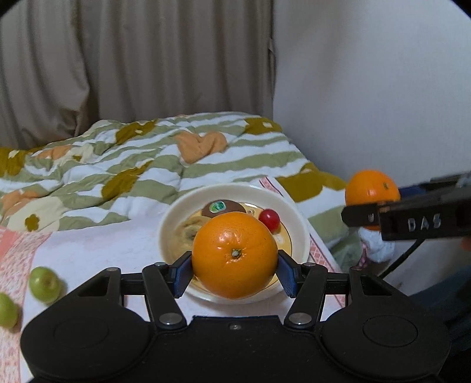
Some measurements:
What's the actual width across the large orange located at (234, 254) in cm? 5.2cm
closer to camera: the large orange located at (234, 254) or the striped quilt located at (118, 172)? The large orange
